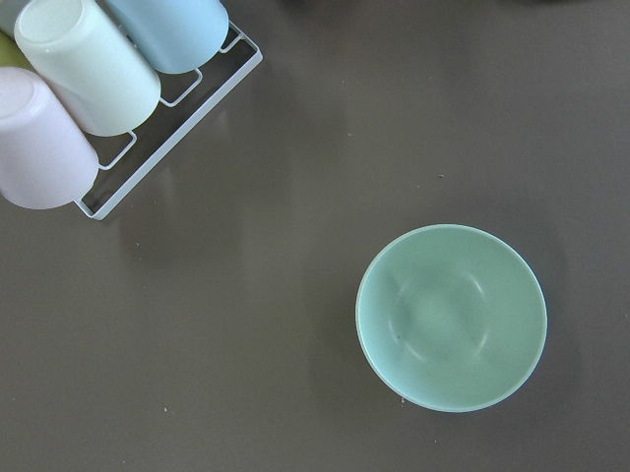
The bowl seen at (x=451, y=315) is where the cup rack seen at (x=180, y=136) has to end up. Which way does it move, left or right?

Right.

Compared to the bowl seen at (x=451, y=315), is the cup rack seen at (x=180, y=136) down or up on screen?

Up.

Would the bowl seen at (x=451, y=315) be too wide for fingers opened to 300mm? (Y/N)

N.

